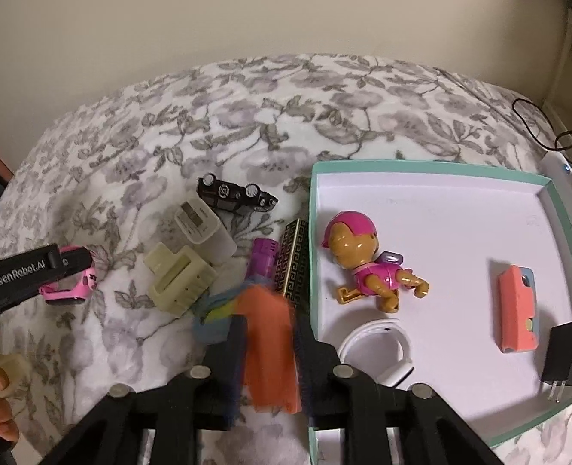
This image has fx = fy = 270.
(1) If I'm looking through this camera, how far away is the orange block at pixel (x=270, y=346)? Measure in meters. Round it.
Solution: 0.10 m
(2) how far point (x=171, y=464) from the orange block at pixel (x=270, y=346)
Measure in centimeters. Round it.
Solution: 7 cm
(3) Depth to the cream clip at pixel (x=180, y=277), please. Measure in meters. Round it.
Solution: 0.18 m
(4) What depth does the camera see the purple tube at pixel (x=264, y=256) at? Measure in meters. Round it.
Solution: 0.20 m
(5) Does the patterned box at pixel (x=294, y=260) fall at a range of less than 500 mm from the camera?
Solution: yes
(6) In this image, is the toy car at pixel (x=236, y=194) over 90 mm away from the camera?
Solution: yes
